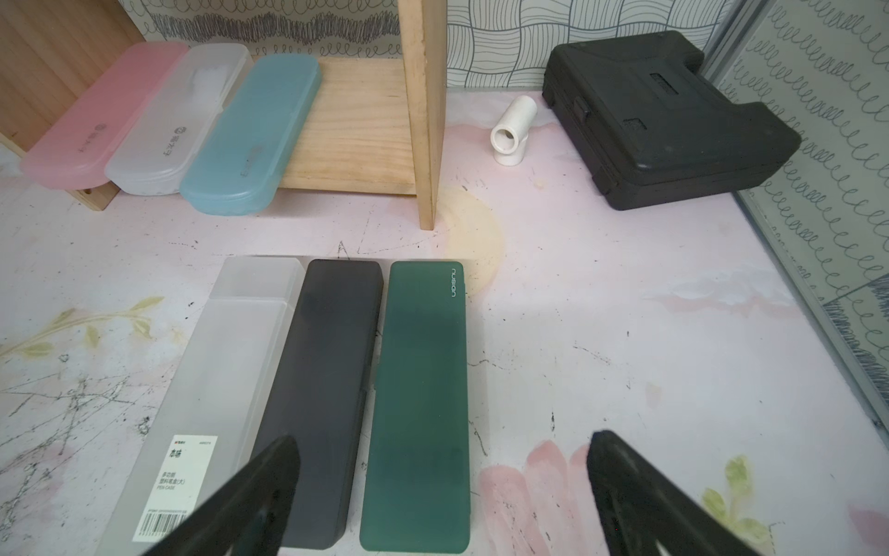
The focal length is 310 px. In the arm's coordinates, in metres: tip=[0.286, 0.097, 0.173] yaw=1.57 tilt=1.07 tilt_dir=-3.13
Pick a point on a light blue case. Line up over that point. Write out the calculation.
Light blue case: at (229, 182)
Spot straight below the gripper: (443, 479)
Error right in the image ≈ -0.182 m
Error up in the image ≈ 0.195 m
Image right, in the arm's axes = (cos(yaw), sin(yaw)) = (cos(1.57), sin(1.57)) = (0.001, 1.000)
Image up, in the arm's axes = (-sin(yaw), cos(yaw)) = (-1.000, 0.001)
Move = error right × image right + error up × image up = -0.182 × (0.001, 1.000) + 0.195 × (-1.000, 0.001) = (-0.195, -0.182) m
New position = tip + move = (0.286, 0.097) + (-0.195, -0.182) = (0.091, -0.085) m
Distance to move = √((-0.195)² + (-0.182)²) = 0.267 m
Lined up already (within 0.02 m)? 0.267 ≥ 0.02, so no
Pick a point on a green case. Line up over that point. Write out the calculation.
Green case: at (415, 514)
Spot straight below the gripper: (443, 479)
Error right in the image ≈ -0.018 m
Error up in the image ≈ -0.017 m
Image right, in the arm's axes = (cos(yaw), sin(yaw)) = (cos(1.57), sin(1.57)) = (0.001, 1.000)
Image up, in the arm's axes = (-sin(yaw), cos(yaw)) = (-1.000, 0.001)
Move = error right × image right + error up × image up = -0.018 × (0.001, 1.000) + (-0.017) × (-1.000, 0.001) = (0.017, -0.018) m
New position = tip + move = (0.286, 0.097) + (0.017, -0.018) = (0.303, 0.079) m
Distance to move = √(0.017² + (-0.018)²) = 0.025 m
Lined up already (within 0.02 m)? 0.025 ≥ 0.02, so no
